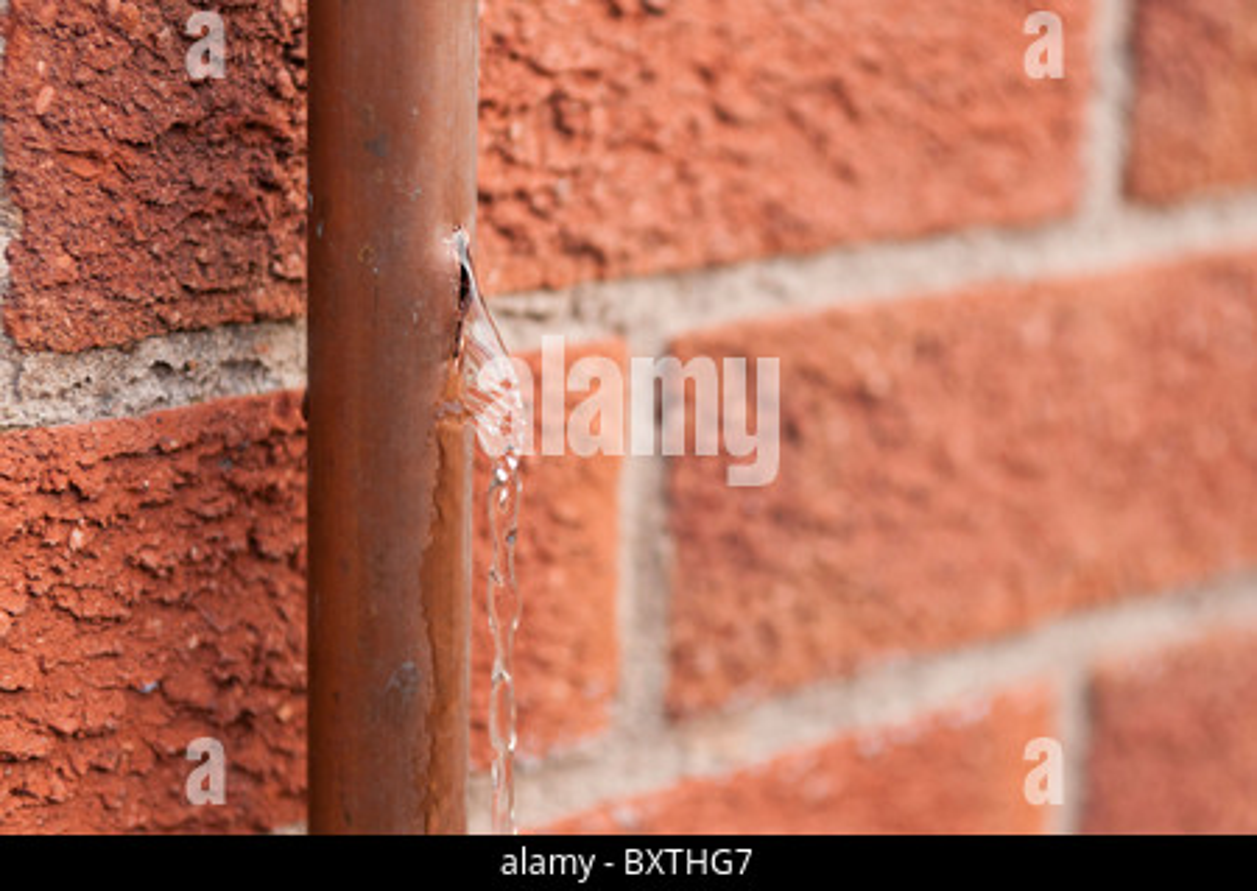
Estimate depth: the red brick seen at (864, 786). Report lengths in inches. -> 19 in
